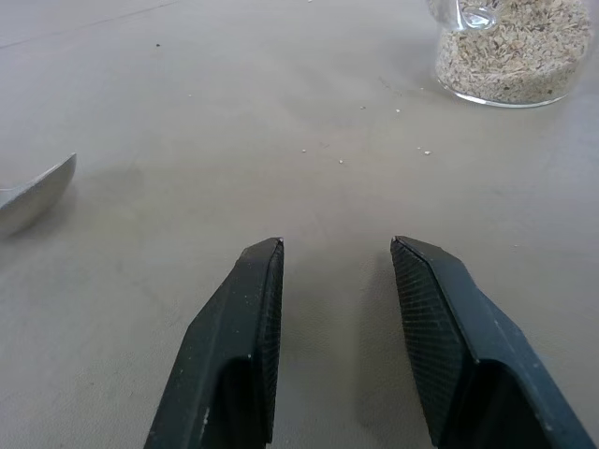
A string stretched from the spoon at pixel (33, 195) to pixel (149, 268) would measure 1.7 in.
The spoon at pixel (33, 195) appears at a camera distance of 4.4 in.
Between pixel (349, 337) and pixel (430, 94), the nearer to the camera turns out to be pixel (349, 337).
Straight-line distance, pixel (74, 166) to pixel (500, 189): 5.8 in.
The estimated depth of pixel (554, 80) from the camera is 6.0 in.
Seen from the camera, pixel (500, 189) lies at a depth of 4.9 in.
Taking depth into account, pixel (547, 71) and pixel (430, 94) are 1.8 in apart.
